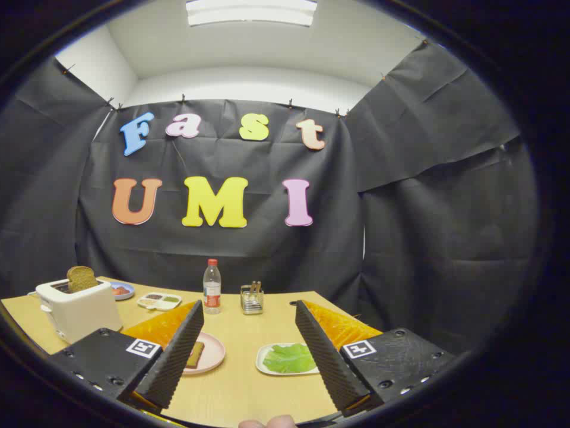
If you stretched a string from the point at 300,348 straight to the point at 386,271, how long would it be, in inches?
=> 29.6 inches
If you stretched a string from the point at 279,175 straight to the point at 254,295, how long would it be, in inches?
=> 30.5 inches
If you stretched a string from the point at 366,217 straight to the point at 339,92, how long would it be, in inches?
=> 52.1 inches
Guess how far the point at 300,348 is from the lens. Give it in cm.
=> 34.9 centimetres
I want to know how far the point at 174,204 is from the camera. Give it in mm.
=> 918 millimetres
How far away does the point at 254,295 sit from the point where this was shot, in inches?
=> 24.5 inches
